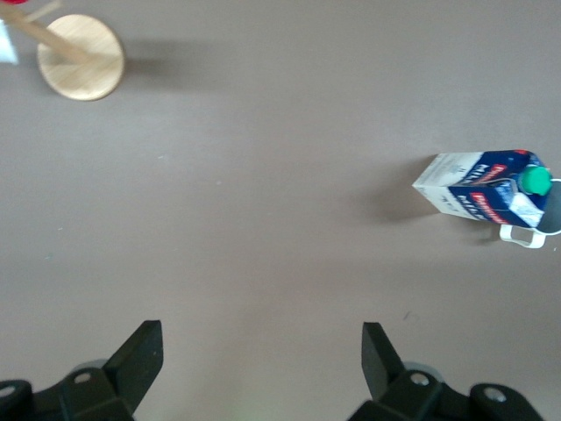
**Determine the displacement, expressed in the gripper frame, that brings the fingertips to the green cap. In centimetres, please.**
29.8 to the right; 8.4 up; 23.0 forward

